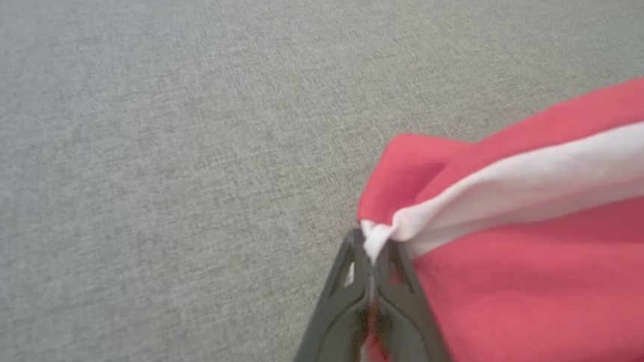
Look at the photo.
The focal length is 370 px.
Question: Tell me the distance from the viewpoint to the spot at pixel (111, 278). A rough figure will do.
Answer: It's 4 in away.

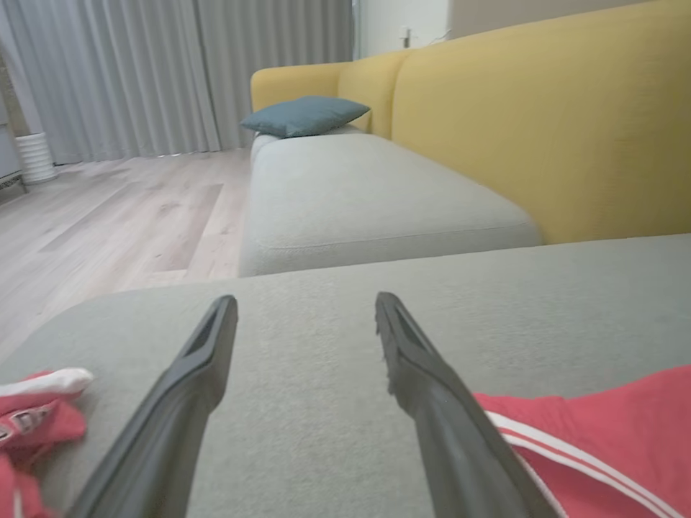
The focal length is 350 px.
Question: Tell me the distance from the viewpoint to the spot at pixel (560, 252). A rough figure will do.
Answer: It's 18 in away.

